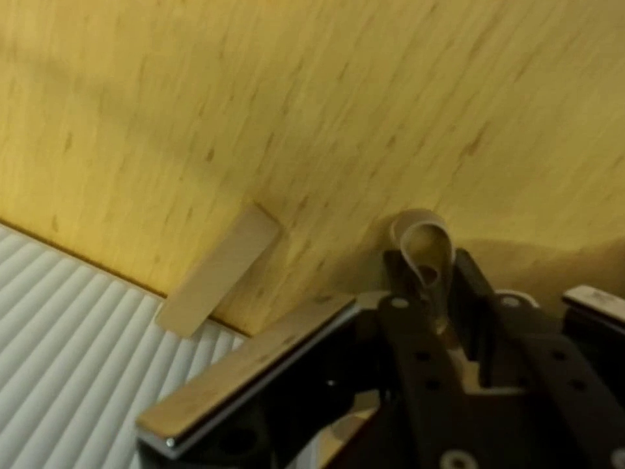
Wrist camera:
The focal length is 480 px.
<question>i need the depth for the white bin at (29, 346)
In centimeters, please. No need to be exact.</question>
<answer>About 14cm.</answer>
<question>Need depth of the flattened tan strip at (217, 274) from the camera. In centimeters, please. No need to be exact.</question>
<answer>About 17cm.</answer>
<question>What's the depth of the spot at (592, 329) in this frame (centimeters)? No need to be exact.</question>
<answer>About 11cm.</answer>
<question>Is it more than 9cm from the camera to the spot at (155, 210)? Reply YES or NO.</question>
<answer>YES.</answer>
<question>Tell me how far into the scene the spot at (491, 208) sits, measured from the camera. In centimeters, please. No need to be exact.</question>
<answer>About 15cm.</answer>
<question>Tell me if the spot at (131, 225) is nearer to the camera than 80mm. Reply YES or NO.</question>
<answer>NO.</answer>
